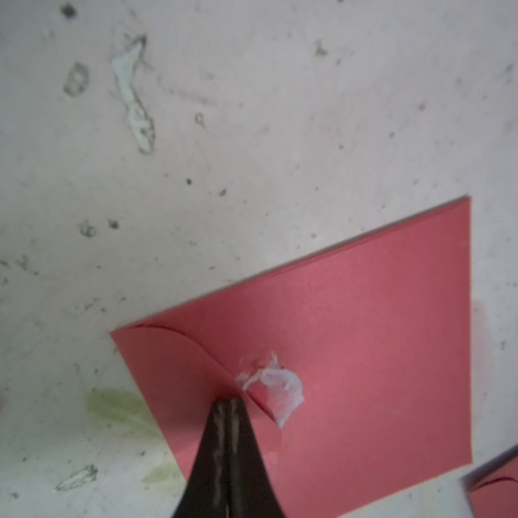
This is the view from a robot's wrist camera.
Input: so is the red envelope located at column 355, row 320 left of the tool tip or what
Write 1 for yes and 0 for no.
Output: 0
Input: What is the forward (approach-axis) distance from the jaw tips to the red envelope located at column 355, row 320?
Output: about 0.011m
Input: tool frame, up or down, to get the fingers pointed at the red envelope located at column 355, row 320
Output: up
